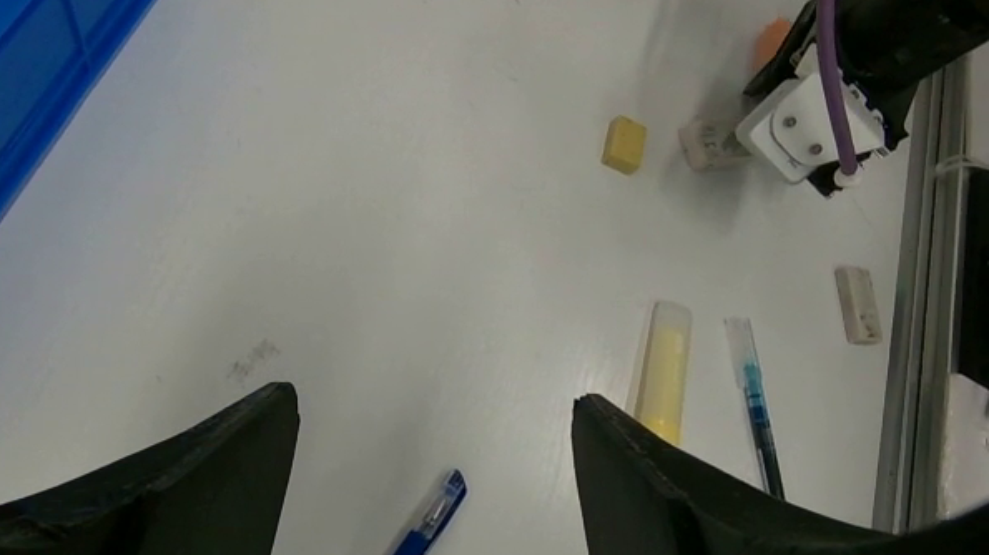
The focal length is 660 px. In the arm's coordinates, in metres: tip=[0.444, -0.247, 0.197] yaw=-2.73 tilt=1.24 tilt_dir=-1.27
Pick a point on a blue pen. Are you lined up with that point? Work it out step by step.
Blue pen: at (418, 539)
Where the gripper would land if lowered straight down: (330, 488)
Error right in the image ≈ 0.041 m
Error up in the image ≈ -0.022 m
Image right, in the arm's axes = (cos(yaw), sin(yaw)) = (cos(-2.73), sin(-2.73)) = (-0.916, -0.400)
Image up, in the arm's axes = (-sin(yaw), cos(yaw)) = (0.400, -0.916)
Move = error right * image right + error up * image up = 0.041 * (-0.916, -0.400) + (-0.022) * (0.400, -0.916) = (-0.046, 0.004) m
Target = tip + move = (0.444, -0.247) + (-0.046, 0.004) = (0.398, -0.243) m
Length of the move = sqrt((-0.046)^2 + 0.004^2) = 0.046 m
Lined up (within 0.02 m)? 0.046 >= 0.02, so no
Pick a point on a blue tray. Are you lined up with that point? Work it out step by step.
Blue tray: at (30, 7)
Where the gripper would land if lowered straight down: (330, 488)
Error right in the image ≈ -0.138 m
Error up in the image ≈ 0.167 m
Image right, in the arm's axes = (cos(yaw), sin(yaw)) = (cos(-2.73), sin(-2.73)) = (-0.916, -0.400)
Image up, in the arm's axes = (-sin(yaw), cos(yaw)) = (0.400, -0.916)
Move = error right * image right + error up * image up = -0.138 * (-0.916, -0.400) + 0.167 * (0.400, -0.916) = (0.193, -0.098) m
Target = tip + move = (0.444, -0.247) + (0.193, -0.098) = (0.637, -0.345) m
Length of the move = sqrt(0.193^2 + (-0.098)^2) = 0.216 m
Lined up (within 0.02 m)? 0.216 >= 0.02, so no
